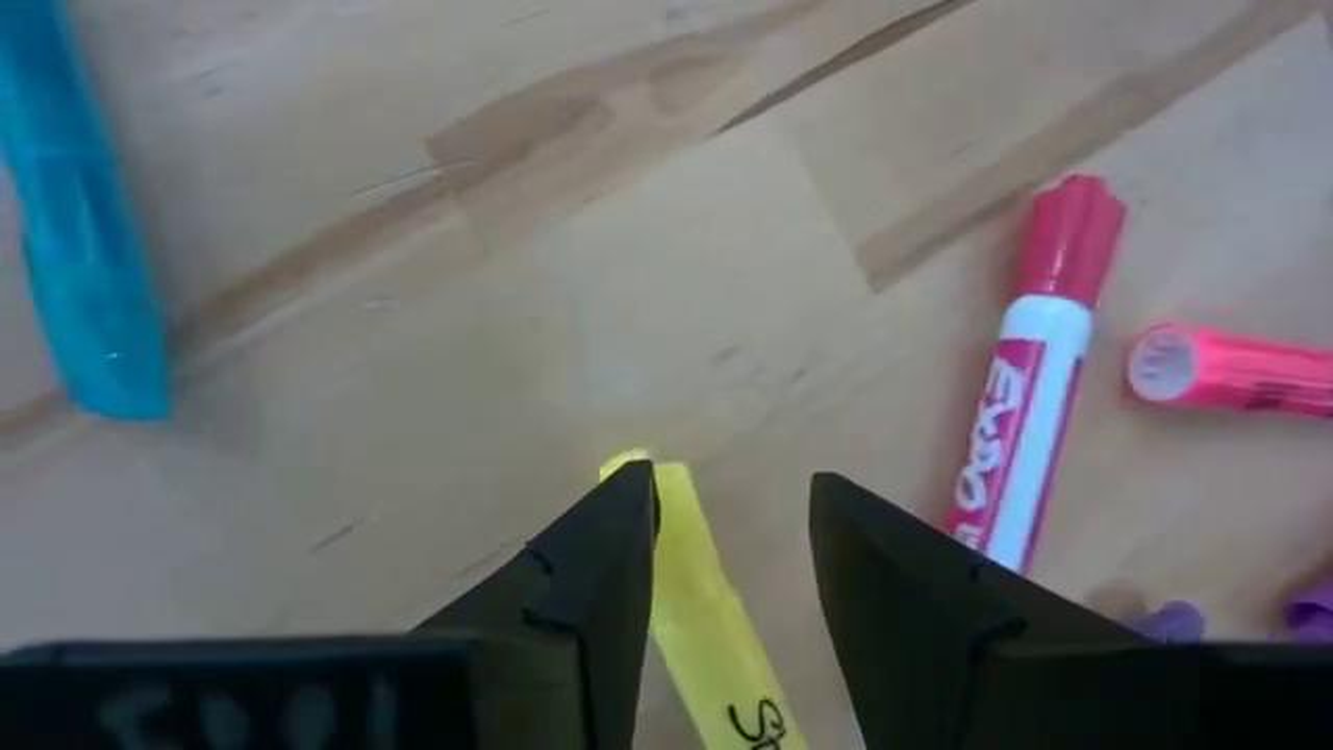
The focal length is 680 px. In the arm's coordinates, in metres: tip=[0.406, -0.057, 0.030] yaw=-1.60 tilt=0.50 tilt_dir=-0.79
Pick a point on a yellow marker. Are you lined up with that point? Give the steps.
Yellow marker: pixel (707, 607)
Spot straight below the gripper: (702, 486)
Gap right in the picture ≈ -0.002 m
Gap up in the picture ≈ -0.019 m
Picture right, in the arm's axes = (cos(yaw), sin(yaw)) = (cos(-1.60), sin(-1.60)) = (-0.029, -1.000)
Picture up, in the arm's axes = (-sin(yaw), cos(yaw)) = (1.000, -0.029)
Move = gap right × picture right + gap up × picture up = -0.002 × (-0.029, -1.000) + (-0.019) × (1.000, -0.029) = (-0.019, 0.003) m
Goal = tip + move = (0.406, -0.057) + (-0.019, 0.003) = (0.387, -0.054) m
Distance to move = √((-0.019)² + 0.003²) = 0.019 m
Lined up (within 0.02 m)? 0.019 < 0.02, so yes
